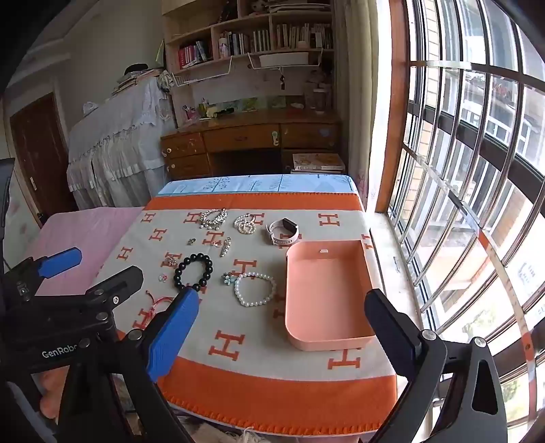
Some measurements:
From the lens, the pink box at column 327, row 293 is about 333 millimetres away.
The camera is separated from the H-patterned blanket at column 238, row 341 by 282 millimetres.
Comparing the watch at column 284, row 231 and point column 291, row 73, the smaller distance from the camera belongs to the watch at column 284, row 231.
